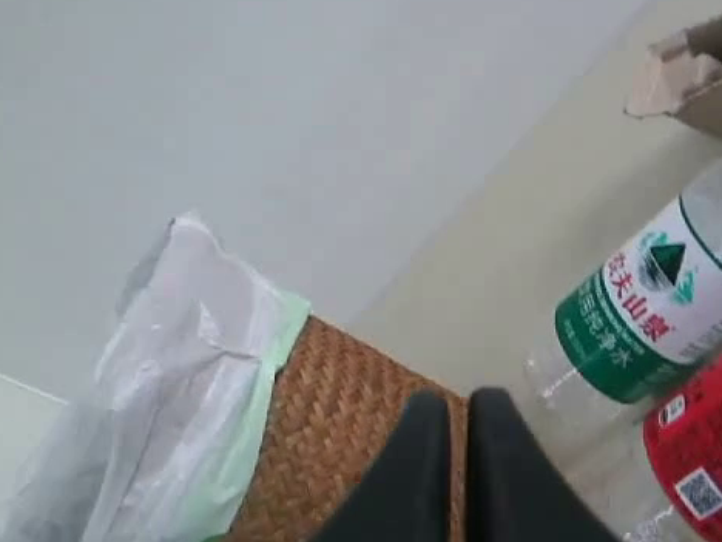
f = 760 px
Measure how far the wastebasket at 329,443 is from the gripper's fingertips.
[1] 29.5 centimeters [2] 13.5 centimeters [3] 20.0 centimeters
[1]

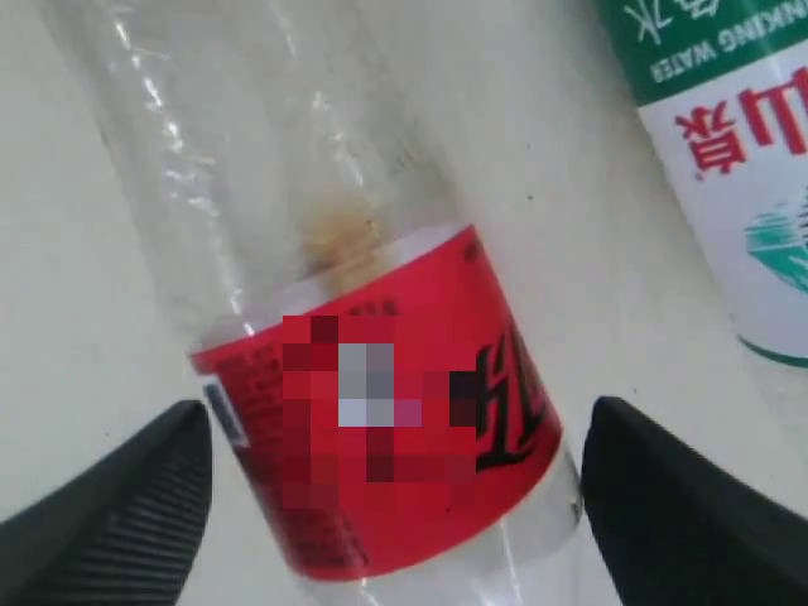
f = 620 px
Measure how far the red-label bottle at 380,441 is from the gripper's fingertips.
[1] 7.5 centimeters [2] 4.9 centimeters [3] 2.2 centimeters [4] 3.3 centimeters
[3]

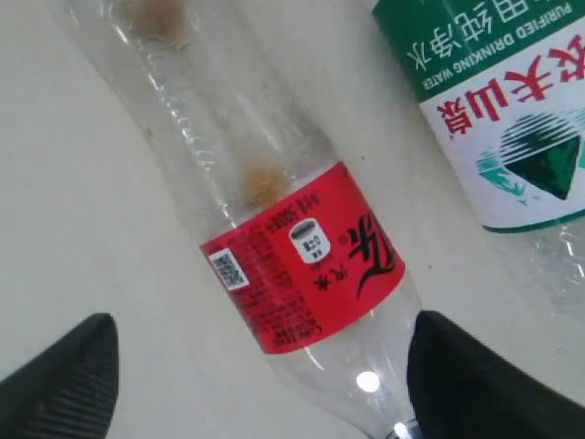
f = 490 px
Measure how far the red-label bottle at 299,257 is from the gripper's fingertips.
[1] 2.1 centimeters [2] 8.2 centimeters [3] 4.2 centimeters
[3]

